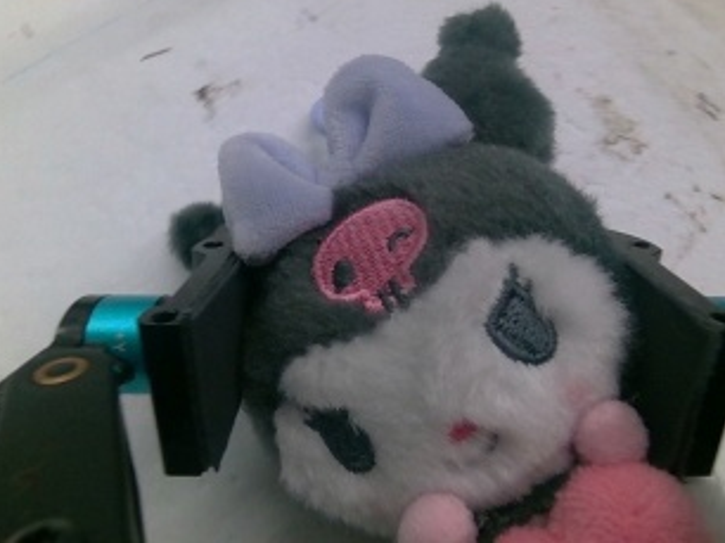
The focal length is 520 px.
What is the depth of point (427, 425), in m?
0.08
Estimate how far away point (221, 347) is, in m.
0.08
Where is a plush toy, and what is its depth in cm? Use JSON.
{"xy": [434, 342], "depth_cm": 7.7}
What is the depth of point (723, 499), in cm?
9.8
